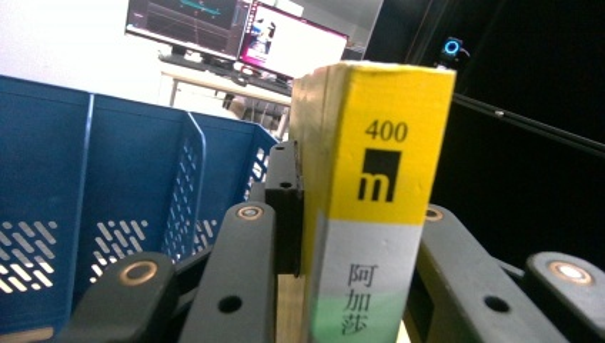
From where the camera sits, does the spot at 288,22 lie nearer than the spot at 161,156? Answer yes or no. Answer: No.
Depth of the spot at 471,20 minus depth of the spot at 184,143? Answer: I'd say 1.01 metres.
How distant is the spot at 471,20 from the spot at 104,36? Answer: Around 1.69 metres, point to point.
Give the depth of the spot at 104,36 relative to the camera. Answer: Depth: 1.49 metres.
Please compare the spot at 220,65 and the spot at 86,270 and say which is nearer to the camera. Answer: The spot at 86,270 is closer.
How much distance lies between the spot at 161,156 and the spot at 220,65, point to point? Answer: 1.61 metres or so.
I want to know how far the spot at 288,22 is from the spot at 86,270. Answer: Approximately 1.79 metres.
